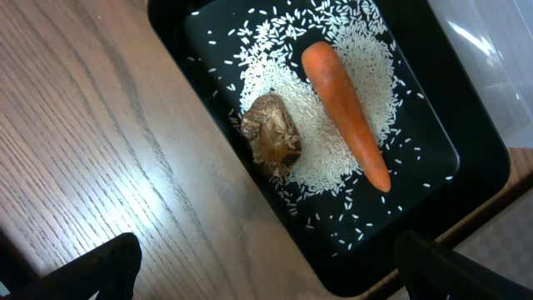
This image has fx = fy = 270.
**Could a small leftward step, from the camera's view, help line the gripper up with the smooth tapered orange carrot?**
No.

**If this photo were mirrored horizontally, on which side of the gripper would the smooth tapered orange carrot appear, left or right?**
Left.

